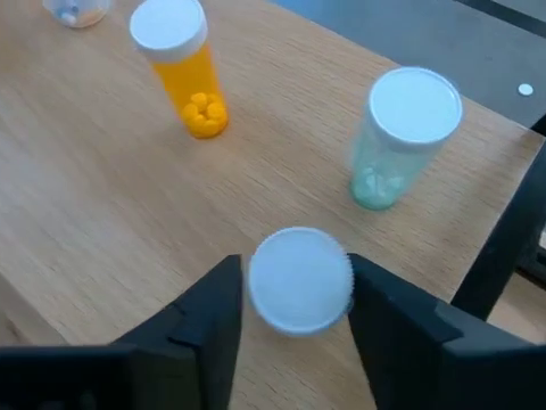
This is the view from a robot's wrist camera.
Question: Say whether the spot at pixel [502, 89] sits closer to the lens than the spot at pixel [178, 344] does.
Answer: No.

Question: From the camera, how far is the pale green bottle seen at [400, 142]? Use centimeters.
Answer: 10.5

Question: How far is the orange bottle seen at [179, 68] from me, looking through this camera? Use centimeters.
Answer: 13.2

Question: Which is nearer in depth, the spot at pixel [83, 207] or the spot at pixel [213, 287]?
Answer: spot at pixel [213, 287]

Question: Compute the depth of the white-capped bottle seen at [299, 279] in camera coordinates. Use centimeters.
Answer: 8.8

